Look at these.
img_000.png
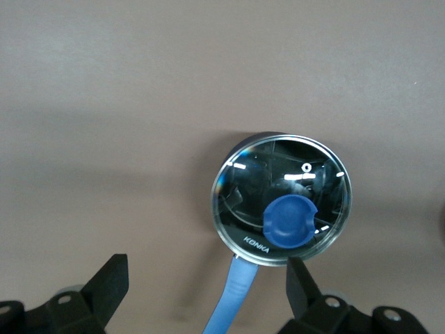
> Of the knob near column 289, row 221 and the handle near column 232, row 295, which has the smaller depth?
The knob
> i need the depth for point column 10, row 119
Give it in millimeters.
Around 383 millimetres
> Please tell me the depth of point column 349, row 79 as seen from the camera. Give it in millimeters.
Around 377 millimetres
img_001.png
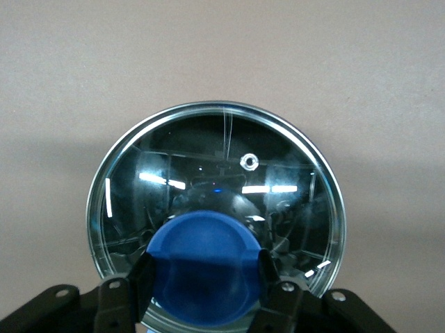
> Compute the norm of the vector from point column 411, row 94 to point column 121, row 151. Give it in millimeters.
Around 251 millimetres
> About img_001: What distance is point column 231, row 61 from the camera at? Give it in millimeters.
Around 243 millimetres
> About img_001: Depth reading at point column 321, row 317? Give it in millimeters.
Around 103 millimetres
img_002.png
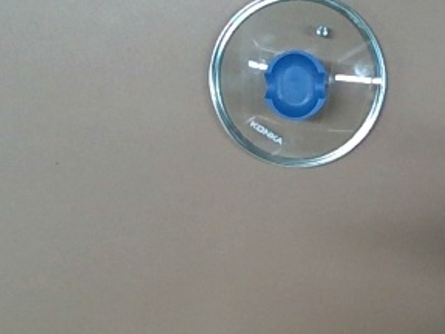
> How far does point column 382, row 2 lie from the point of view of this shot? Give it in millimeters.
Around 567 millimetres
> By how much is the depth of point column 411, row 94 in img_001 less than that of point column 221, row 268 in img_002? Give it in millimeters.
404 millimetres
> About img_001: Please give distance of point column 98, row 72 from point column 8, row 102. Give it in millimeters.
Around 95 millimetres
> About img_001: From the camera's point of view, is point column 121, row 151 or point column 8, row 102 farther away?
Point column 8, row 102
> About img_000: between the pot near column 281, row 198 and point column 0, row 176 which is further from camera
Point column 0, row 176
